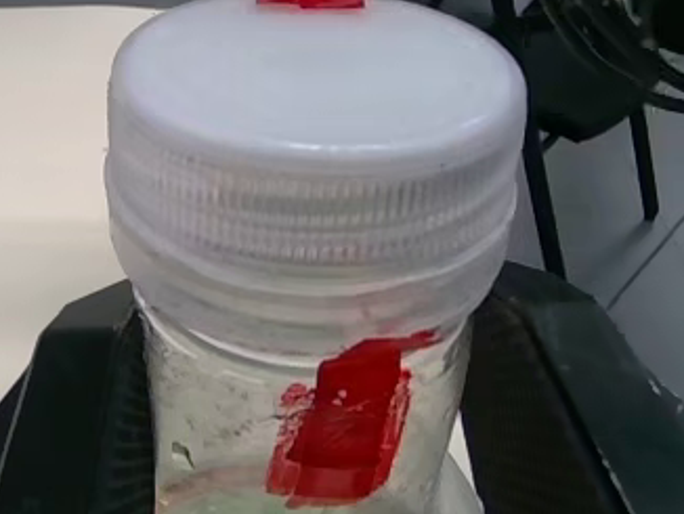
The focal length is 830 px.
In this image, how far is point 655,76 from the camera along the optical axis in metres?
0.31

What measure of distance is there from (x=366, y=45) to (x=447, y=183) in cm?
1.8

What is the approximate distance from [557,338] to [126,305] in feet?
0.13

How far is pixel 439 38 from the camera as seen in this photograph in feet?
0.25

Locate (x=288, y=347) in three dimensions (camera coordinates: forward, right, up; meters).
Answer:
(0.067, -0.004, -0.007)

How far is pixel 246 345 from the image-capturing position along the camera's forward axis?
6.7 centimetres

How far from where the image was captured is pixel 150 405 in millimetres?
79

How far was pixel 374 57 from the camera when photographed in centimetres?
7.1

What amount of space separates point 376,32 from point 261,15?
1.1 centimetres

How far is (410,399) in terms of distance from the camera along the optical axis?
2.90 inches

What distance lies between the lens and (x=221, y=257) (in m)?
0.06

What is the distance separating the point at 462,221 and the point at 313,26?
0.081 feet

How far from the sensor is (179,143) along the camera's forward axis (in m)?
0.06

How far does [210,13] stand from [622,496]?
0.174ft

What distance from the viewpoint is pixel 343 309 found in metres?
0.07

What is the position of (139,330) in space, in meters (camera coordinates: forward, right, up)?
(0.077, -0.019, -0.007)

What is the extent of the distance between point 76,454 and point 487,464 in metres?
0.04

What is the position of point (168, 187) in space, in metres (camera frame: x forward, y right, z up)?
(0.062, -0.013, 0.005)
